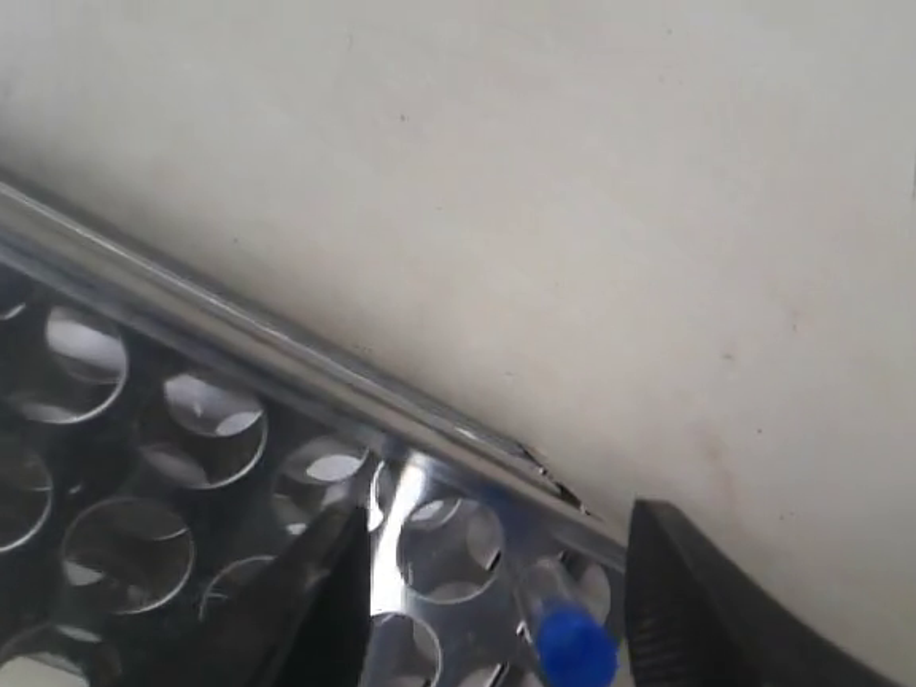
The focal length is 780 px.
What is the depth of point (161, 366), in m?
0.138
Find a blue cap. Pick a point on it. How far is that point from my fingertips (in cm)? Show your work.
Where the fingertips would meet: at (503, 558), depth ≈ 12.0 cm
Blue cap: at (578, 652), depth ≈ 12.6 cm
Ahead = object depth - fingertip depth = 12.6 - 12.0 = 0.6 cm
Right of the fingertips ≈ 1.2 cm
Down from the fingertips ≈ 1.7 cm
Straight-line distance = sqrt(ahead^2 + right^2 + down^2) = sqrt(0.6^2 + 1.2^2 + 1.7^2) = 2.2 cm
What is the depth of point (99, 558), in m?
0.141
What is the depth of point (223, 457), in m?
0.143
